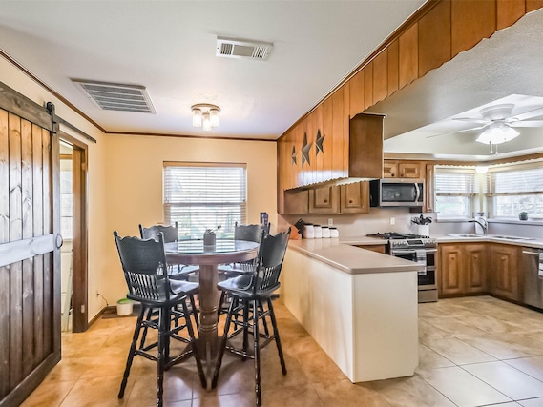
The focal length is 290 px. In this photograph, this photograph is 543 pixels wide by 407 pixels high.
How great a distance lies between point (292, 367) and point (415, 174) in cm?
342

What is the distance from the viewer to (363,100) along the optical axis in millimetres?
2062

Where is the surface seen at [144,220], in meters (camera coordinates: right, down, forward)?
(-1.74, 0.24, 3.84)

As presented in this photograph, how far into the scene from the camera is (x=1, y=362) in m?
1.74

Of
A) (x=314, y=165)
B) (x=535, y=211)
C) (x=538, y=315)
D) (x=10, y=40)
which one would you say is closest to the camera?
(x=10, y=40)

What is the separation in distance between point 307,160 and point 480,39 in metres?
1.96

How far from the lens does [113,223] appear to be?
3.75 m

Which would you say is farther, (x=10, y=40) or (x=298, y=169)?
(x=298, y=169)

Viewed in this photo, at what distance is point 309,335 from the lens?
2962 mm

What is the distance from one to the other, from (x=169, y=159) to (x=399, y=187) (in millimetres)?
3342

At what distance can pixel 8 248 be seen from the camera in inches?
70.1

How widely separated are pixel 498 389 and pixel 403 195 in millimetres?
2652

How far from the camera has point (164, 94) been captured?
8.29 ft

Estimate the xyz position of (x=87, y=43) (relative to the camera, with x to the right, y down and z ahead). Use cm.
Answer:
(-113, -98, 171)

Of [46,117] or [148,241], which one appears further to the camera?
[46,117]

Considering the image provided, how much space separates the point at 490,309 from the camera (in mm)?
3784

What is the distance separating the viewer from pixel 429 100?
2110 millimetres

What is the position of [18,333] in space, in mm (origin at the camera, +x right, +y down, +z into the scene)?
(-1756, 900, 1912)

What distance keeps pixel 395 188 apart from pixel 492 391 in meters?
2.72

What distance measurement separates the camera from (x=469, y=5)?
4.12 ft

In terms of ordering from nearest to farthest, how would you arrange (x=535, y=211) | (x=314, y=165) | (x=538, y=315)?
1. (x=314, y=165)
2. (x=538, y=315)
3. (x=535, y=211)

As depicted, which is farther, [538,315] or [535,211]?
[535,211]

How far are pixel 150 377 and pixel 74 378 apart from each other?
1.95 feet
